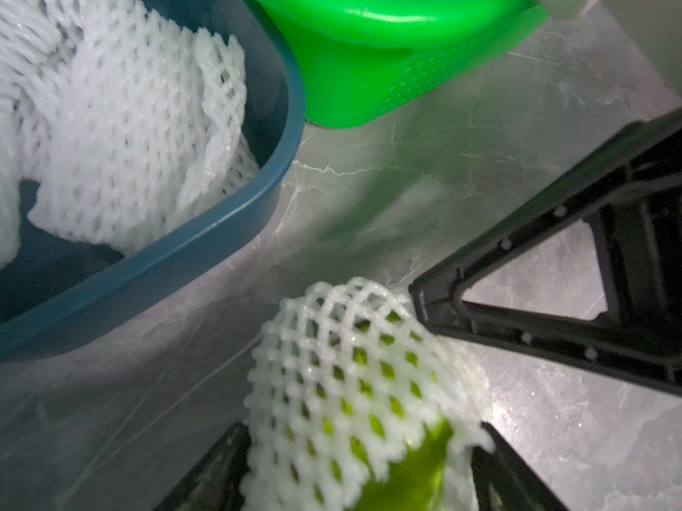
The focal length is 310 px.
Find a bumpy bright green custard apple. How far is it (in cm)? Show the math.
Pixel: (364, 402)
Edge pixels: (248, 408), (480, 408)
Apparent span = 480 - 248 = 232 px
Physical span ≈ 6.6 cm
Distance from the camera = focal length · physical span / apparent span = 310 · 6.6 / 232 = 8.8 cm
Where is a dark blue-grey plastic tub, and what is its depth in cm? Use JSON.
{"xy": [61, 269], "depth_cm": 13.6}
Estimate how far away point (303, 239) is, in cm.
16.8
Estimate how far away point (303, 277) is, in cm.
16.3
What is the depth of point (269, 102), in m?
0.13
